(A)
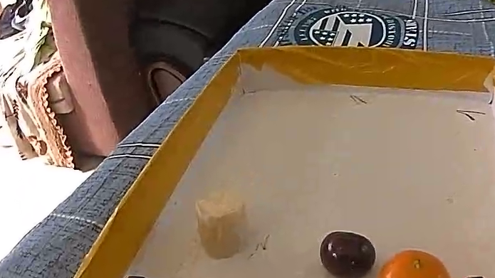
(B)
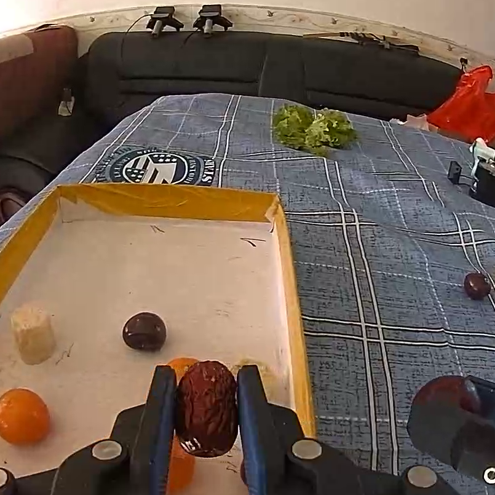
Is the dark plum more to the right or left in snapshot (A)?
right
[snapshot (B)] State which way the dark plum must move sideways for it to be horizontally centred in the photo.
right
